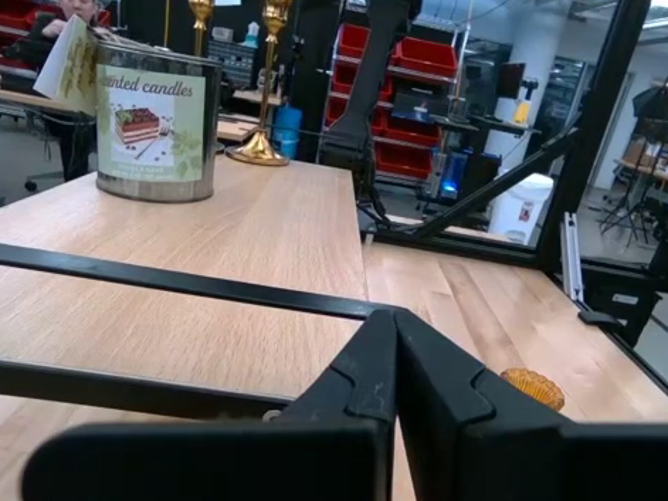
(1) Estimate the camera's range to pixel (33, 151). Spell it out.
Solution: Three hundred sixty-five centimetres.
(2) What is the distance between pixel (64, 219) and pixel (470, 26), measured point to point? Spell it out.
Solution: Five hundred forty-three centimetres.
(3) I'm trying to tell which is farther from the camera, pixel (441, 129) or pixel (312, 219).
Solution: Pixel (441, 129).
(4) Looking at this photo, what's the depth of pixel (470, 26)? Spell it out.
Solution: Four hundred eighty-six centimetres.
